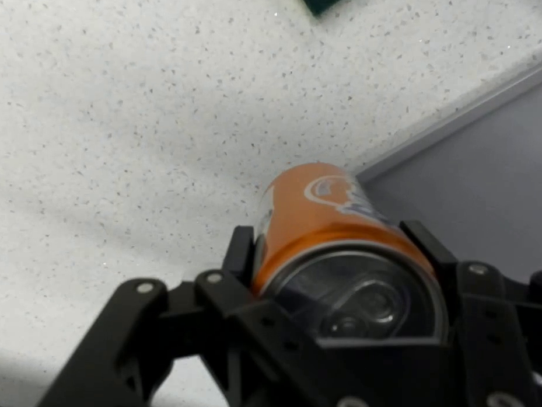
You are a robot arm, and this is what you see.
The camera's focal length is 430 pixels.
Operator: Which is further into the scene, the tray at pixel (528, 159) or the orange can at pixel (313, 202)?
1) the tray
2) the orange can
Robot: 1
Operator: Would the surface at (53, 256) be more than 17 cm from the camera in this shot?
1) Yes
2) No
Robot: 1
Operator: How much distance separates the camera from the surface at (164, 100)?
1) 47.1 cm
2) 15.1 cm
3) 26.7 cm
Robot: 3
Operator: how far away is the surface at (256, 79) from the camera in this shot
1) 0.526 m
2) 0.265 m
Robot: 2
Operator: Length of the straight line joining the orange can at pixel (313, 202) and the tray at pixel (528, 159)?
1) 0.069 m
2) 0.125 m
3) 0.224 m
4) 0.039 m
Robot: 3
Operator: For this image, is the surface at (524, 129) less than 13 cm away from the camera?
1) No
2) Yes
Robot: 1
